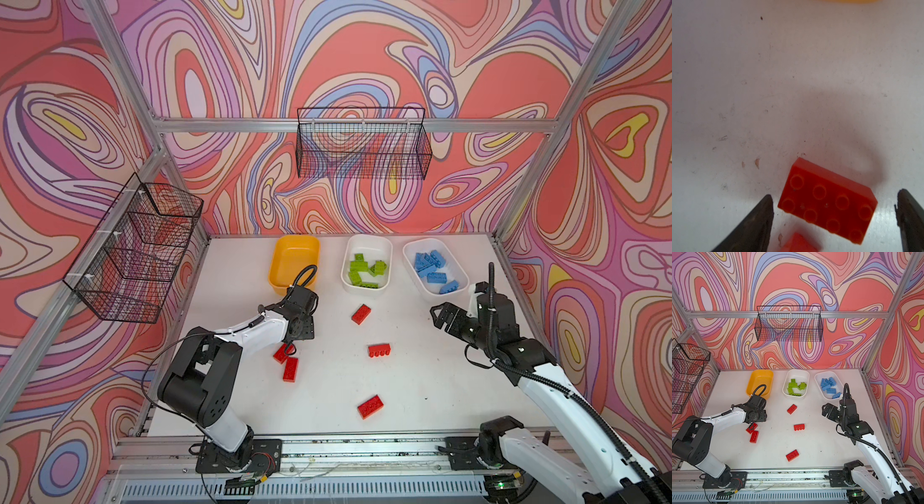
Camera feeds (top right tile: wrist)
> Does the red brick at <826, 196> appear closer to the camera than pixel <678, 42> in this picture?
yes
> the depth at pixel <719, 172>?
about 13.5 centimeters
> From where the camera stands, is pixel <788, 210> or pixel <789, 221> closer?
pixel <788, 210>
